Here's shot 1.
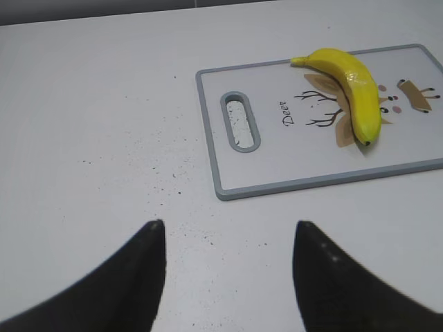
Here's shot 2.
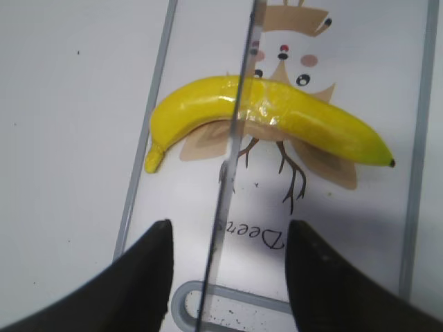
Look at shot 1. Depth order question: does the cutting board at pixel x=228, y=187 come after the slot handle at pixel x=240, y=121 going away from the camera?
No
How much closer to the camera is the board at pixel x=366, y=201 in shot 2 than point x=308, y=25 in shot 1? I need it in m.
0.323m
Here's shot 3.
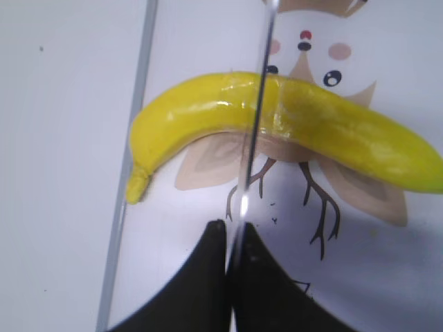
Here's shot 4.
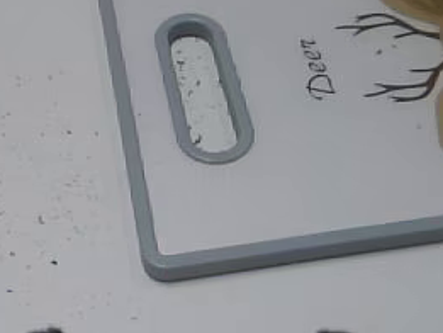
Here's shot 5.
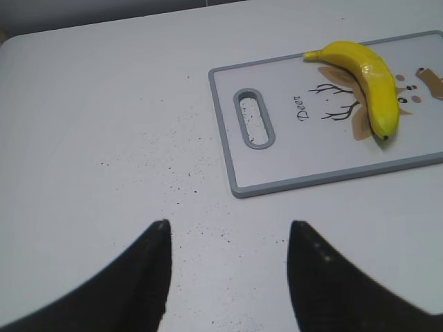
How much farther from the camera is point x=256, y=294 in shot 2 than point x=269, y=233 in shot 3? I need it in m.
0.061m
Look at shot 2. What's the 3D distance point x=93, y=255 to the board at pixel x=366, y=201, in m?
Approx. 0.212m
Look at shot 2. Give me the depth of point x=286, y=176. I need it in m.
Approx. 0.247m
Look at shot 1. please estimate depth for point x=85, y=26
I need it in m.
Approx. 0.574m
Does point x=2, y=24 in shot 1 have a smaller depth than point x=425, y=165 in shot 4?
No
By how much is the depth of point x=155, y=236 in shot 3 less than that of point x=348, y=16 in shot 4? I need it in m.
0.271m
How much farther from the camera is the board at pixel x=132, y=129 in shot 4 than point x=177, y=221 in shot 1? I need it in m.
0.059m
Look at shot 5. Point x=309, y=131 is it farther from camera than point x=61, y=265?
Yes
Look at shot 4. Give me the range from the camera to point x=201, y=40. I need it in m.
Approx. 0.460m
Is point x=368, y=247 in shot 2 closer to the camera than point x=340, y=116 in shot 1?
Yes
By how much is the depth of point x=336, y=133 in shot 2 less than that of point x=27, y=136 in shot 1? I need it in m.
0.207m
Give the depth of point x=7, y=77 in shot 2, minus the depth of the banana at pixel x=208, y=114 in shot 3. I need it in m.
0.123m
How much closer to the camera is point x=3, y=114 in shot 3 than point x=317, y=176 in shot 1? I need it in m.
0.169m
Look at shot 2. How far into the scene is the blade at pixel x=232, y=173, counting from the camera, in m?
Approx. 0.255m
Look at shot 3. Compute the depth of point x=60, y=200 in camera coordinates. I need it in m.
Approx. 0.204m
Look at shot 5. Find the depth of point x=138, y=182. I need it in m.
Approx. 0.392m
